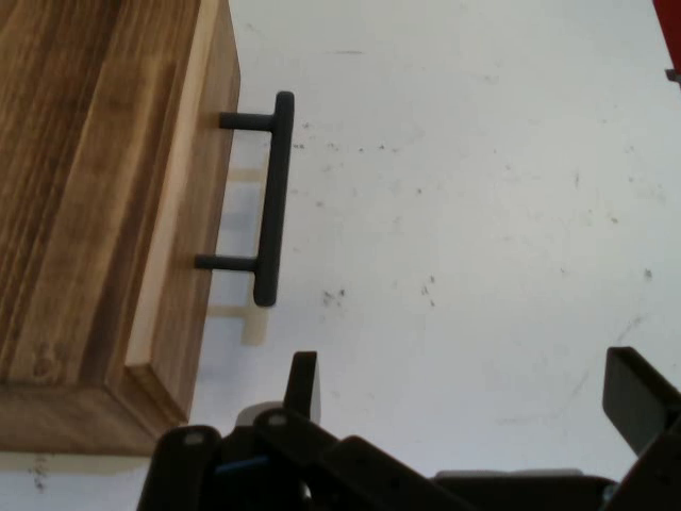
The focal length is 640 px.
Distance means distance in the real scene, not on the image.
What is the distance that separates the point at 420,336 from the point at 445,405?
5.3 centimetres

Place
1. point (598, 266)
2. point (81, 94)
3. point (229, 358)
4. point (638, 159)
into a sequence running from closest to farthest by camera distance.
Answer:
1. point (81, 94)
2. point (229, 358)
3. point (598, 266)
4. point (638, 159)

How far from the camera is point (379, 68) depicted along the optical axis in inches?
24.27

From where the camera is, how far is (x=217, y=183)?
494mm

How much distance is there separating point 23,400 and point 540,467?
1.017 ft

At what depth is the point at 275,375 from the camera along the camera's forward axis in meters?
0.455

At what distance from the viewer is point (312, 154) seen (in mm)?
562

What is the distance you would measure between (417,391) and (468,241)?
0.133 metres

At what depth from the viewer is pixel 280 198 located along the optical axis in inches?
17.59

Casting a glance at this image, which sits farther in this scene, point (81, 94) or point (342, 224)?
point (342, 224)

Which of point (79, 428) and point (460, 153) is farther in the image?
point (460, 153)

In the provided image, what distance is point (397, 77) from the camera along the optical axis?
61.0cm

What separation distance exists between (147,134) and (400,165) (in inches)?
9.21

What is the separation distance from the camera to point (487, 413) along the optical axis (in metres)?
0.439

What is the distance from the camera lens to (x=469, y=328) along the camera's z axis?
47.3 cm

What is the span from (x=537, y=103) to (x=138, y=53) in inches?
13.84

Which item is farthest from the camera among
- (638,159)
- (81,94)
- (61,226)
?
(638,159)

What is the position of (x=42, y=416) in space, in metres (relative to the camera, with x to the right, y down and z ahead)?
(-0.163, 0.088, 0.355)

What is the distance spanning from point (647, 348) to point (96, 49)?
0.432 meters

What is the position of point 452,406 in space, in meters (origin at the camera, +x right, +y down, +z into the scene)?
(0.077, 0.104, 0.442)

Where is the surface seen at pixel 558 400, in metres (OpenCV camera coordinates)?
(0.149, 0.100, 0.444)

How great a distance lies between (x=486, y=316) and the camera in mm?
477
